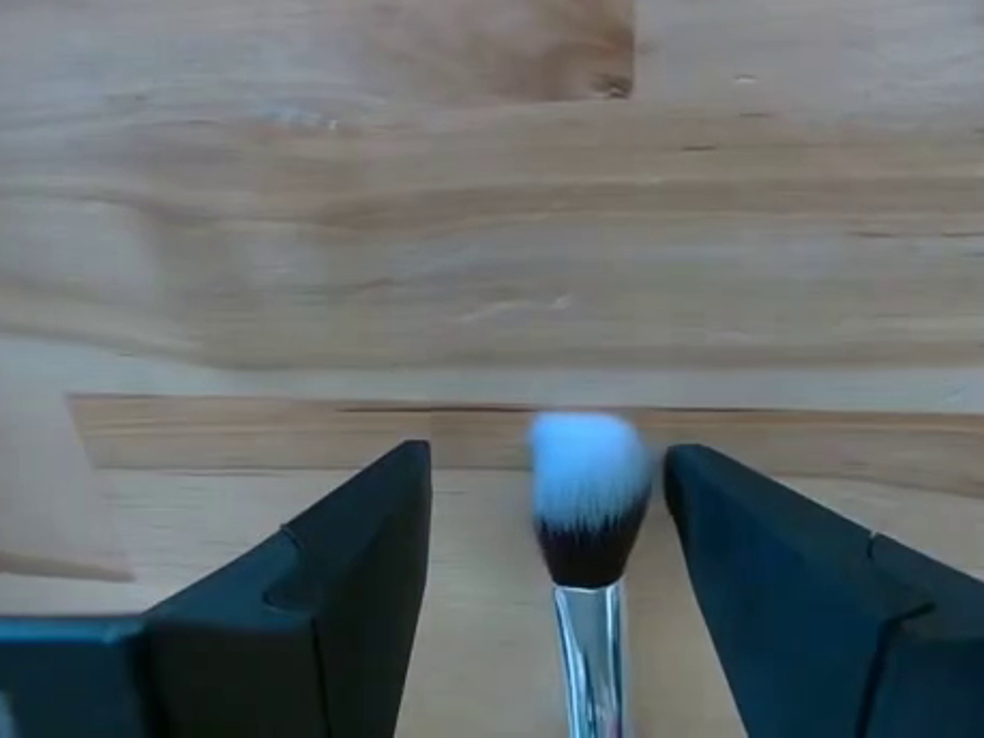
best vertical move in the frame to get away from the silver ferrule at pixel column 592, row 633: up
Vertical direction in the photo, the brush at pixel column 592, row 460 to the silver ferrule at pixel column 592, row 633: down.
